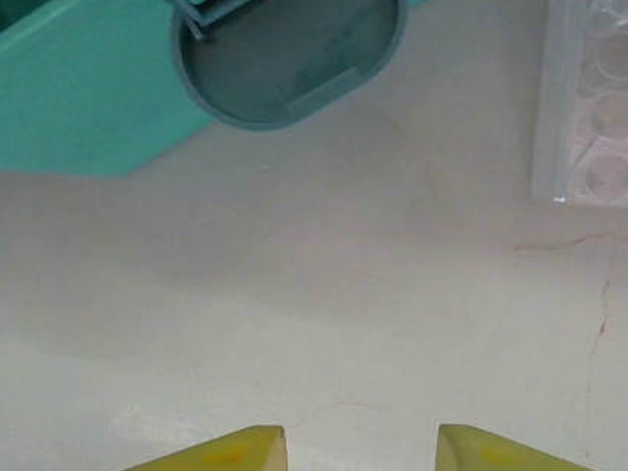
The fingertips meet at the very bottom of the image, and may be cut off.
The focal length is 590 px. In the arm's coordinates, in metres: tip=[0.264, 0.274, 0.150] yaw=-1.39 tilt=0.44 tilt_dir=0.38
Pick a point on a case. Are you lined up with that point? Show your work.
Case: at (41, 80)
Where the gripper would land: (393, 319)
Gap right in the image ≈ -0.069 m
Gap up in the image ≈ 0.067 m
Image right, in the arm's axes = (cos(yaw), sin(yaw)) = (cos(-1.39), sin(-1.39)) = (0.180, -0.984)
Image up, in the arm's axes = (-sin(yaw), cos(yaw)) = (0.984, 0.180)
Move = gap right × image right + gap up × image up = -0.069 × (0.180, -0.984) + 0.067 × (0.984, 0.180) = (0.054, 0.080) m
New position = tip + move = (0.264, 0.274) + (0.054, 0.080) = (0.318, 0.354) m
Length of the move = √(0.054² + 0.080²) = 0.097 m
Lined up (within 0.02 m)? 0.097 ≥ 0.02, so no
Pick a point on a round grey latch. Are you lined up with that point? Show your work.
Round grey latch: at (294, 32)
Where the gripper would land: (393, 319)
Gap right in the image ≈ -0.017 m
Gap up in the image ≈ 0.076 m
Image right, in the arm's axes = (cos(yaw), sin(yaw)) = (cos(-1.39), sin(-1.39)) = (0.180, -0.984)
Image up, in the arm's axes = (-sin(yaw), cos(yaw)) = (0.984, 0.180)
Move = gap right × image right + gap up × image up = -0.017 × (0.180, -0.984) + 0.076 × (0.984, 0.180) = (0.072, 0.030) m
New position = tip + move = (0.264, 0.274) + (0.072, 0.030) = (0.336, 0.304) m
Length of the move = √(0.072² + 0.030²) = 0.078 m
Lined up (within 0.02 m)? 0.078 ≥ 0.02, so no
